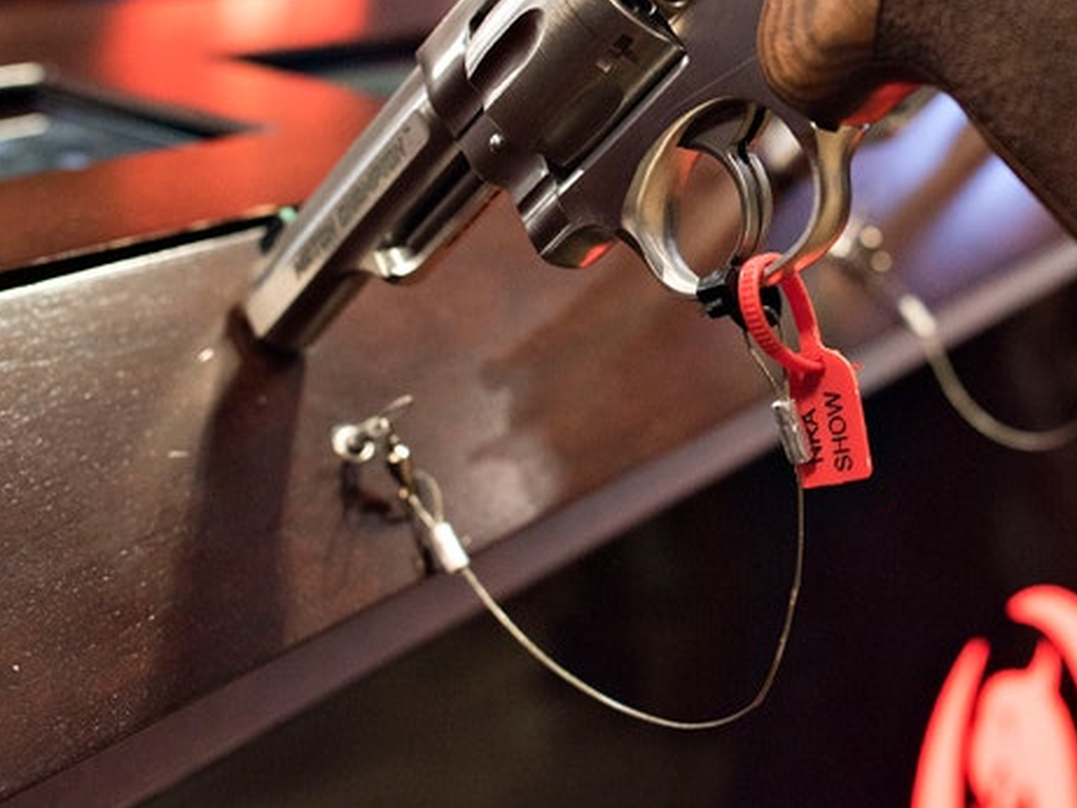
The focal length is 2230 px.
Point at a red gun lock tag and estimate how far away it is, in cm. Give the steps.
Position in the image: (811, 381)
Edge pixels: (758, 255), (856, 482)
Apparent size = √((856 - 758)² + (482 - 255)²) = 247 px
Actual size ≈ 4.8 cm
Distance from the camera = focal length · actual size / apparent size = 2230 · 4.8 / 247 = 43.3 cm
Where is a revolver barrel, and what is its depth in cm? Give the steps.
Position in the image: (365, 220)
Edge pixels: (258, 337), (449, 131)
Apparent size = √((449 - 258)² + (337 - 131)²) = 281 px
Actual size ≈ 6.0 cm
Distance from the camera = focal length · actual size / apparent size = 2230 · 6.0 / 281 = 47.6 cm
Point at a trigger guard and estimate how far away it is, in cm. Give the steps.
Position in the image: (753, 197)
Edge pixels: (622, 227), (851, 180)
Apparent size = √((851 - 622)² + (227 - 180)²) = 234 px
Actual size ≈ 4.5 cm
Distance from the camera = focal length · actual size / apparent size = 2230 · 4.5 / 234 = 42.9 cm
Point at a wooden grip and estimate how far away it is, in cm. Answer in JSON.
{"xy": [1059, 54], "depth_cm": 38.3}
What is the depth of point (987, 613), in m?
0.585
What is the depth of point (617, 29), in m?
0.426
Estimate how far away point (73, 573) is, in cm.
43.6
